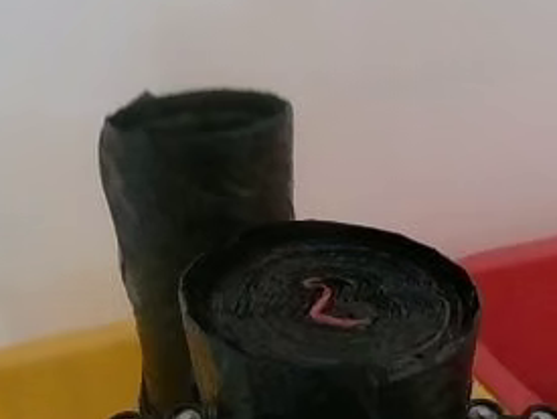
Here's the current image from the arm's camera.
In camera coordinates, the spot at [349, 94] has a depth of 34.2cm.
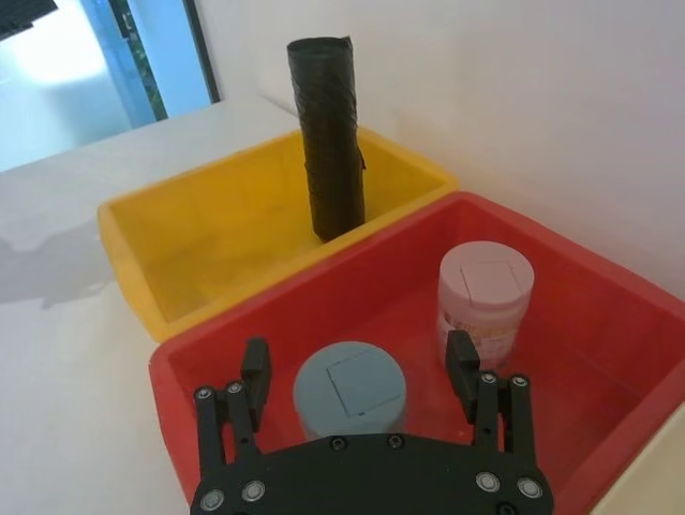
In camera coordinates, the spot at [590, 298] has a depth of 24.6cm.
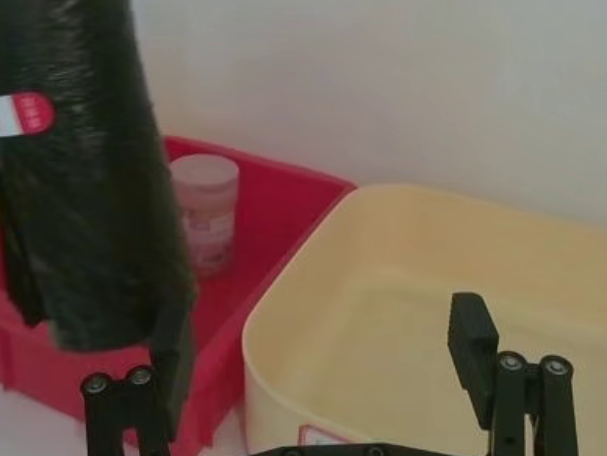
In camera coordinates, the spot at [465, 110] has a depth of 47.4cm.
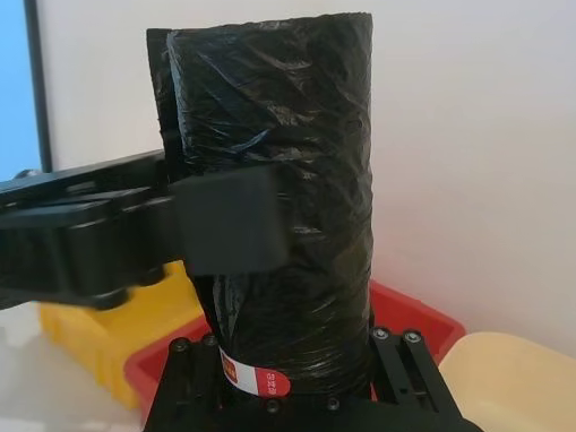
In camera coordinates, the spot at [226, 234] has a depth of 9.1cm.
